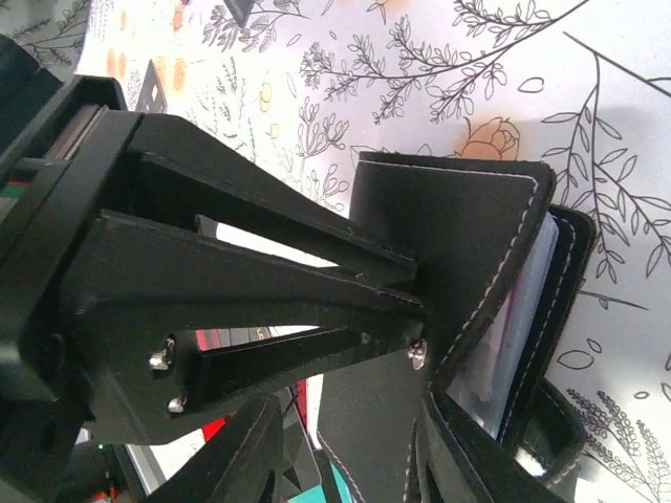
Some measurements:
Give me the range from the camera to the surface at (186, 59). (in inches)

11.5 inches

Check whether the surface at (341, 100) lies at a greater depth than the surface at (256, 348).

yes

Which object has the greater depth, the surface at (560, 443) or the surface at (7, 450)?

the surface at (560, 443)

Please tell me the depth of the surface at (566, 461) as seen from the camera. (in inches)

4.2 inches

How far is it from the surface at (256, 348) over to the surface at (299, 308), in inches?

1.3 inches

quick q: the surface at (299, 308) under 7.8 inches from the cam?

yes

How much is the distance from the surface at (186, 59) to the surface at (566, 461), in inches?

11.7 inches

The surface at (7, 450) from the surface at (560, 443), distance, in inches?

4.6 inches

